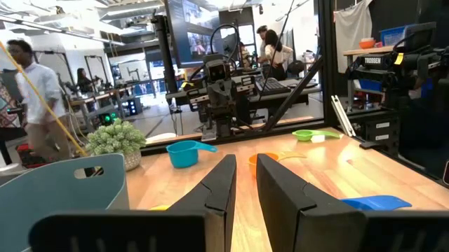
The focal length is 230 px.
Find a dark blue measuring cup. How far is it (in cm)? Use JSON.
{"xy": [183, 150], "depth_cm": 67.5}
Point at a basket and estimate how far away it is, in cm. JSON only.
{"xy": [45, 192], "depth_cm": 43.2}
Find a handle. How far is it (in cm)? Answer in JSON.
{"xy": [201, 146], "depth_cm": 62.1}
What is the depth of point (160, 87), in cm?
476.4
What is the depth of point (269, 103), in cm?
113.7
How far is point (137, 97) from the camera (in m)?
4.724
